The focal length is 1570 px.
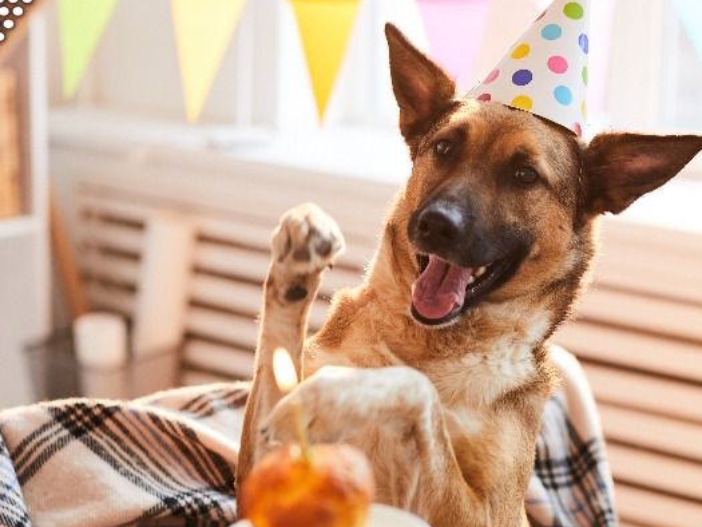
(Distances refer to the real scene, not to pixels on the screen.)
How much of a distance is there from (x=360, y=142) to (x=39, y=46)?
0.67 meters

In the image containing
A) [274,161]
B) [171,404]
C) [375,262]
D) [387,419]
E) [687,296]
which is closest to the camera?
[387,419]

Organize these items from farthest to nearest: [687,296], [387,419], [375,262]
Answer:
[687,296] → [375,262] → [387,419]

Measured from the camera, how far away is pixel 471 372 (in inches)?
50.1

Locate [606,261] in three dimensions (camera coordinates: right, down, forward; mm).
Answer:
(443, -4, 2696)

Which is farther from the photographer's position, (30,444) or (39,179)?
(39,179)

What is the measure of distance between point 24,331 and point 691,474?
4.71ft

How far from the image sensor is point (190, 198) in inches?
127

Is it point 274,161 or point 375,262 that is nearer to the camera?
point 375,262

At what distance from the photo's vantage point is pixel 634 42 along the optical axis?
2.99 m

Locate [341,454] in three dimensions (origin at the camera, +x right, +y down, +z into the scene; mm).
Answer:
(-6, 121, 995)

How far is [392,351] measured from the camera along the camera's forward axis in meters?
1.29

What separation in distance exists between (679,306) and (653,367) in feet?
0.39

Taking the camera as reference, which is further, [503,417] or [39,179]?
[39,179]

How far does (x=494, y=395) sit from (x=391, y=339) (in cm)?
10

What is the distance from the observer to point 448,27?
2594 millimetres

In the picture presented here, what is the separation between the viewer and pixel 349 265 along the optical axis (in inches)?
117

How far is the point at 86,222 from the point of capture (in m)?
3.43

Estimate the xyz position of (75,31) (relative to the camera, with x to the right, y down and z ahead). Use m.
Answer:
(-0.48, -0.41, 2.82)

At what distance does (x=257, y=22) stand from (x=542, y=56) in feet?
6.89

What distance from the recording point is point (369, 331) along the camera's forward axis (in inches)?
51.8

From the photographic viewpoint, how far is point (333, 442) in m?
1.10

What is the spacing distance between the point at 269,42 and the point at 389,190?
2.17 ft
